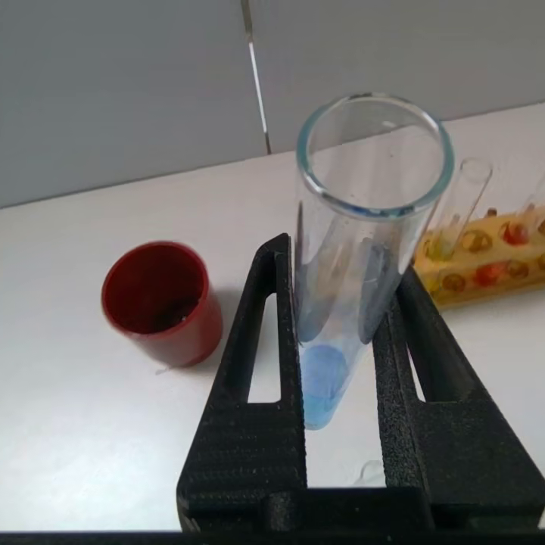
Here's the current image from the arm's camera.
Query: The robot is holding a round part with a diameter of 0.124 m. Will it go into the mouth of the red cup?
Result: nope
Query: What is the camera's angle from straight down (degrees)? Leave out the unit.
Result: 30
